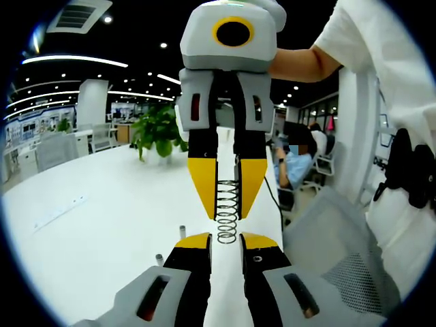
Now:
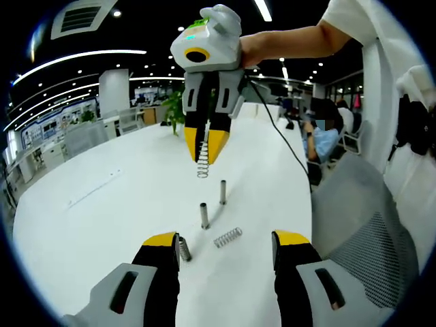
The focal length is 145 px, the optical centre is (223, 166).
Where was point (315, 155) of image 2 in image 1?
[287, 182]
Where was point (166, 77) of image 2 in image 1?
[144, 94]
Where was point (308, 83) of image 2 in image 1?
[282, 106]
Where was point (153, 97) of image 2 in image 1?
[129, 114]
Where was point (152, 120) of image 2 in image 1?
[125, 138]
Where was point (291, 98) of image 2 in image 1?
hidden
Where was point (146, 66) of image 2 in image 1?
[125, 80]
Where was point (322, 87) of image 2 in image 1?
[296, 110]
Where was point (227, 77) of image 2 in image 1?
moved
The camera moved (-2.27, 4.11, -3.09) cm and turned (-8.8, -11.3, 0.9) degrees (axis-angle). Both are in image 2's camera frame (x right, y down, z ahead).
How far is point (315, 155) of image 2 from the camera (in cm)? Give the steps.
In image 1: (287, 182)
Lens distortion: too large to triangulate
Depth by eye ≈ 91.6 cm
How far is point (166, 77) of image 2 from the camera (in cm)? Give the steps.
In image 1: (144, 94)
Lens distortion: too large to triangulate
Depth by eye ≈ 523.8 cm
